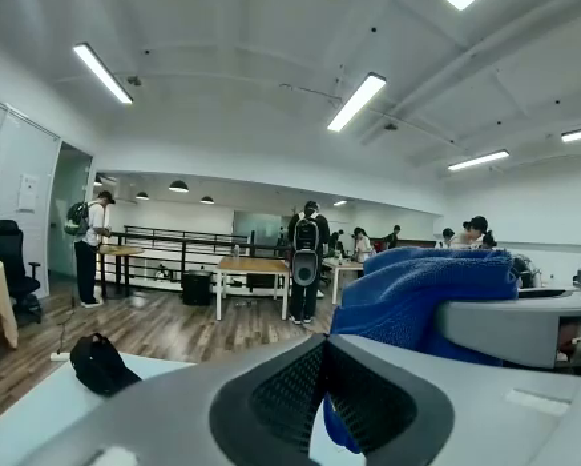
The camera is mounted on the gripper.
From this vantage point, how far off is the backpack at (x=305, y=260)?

266 centimeters

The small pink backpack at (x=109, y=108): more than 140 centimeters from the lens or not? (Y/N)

no small pink backpack in view

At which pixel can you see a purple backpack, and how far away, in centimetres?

can't see any purple backpack

